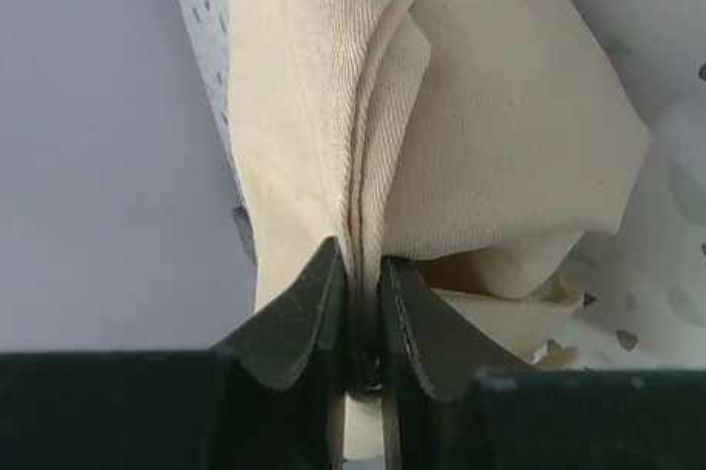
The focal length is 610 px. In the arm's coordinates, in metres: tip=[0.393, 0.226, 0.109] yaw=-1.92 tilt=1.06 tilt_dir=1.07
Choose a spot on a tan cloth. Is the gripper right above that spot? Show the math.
Tan cloth: pixel (429, 109)
Going straight down, the gripper lands at: (636, 130)
Gap right in the picture: about -0.010 m
Gap up in the picture: about 0.027 m
Picture right, in the arm's axes = (cos(yaw), sin(yaw)) = (cos(-1.92), sin(-1.92)) = (-0.342, -0.940)
Picture up, in the arm's axes = (-sin(yaw), cos(yaw)) = (0.940, -0.342)
Move = gap right * picture right + gap up * picture up = -0.010 * (-0.342, -0.940) + 0.027 * (0.940, -0.342) = (0.029, 0.000) m
New position = tip + move = (0.393, 0.226) + (0.029, 0.000) = (0.422, 0.226) m
Distance to move = sqrt(0.029^2 + 0.000^2) = 0.029 m
Lined up (within 0.02 m)? 0.029 >= 0.02, so no
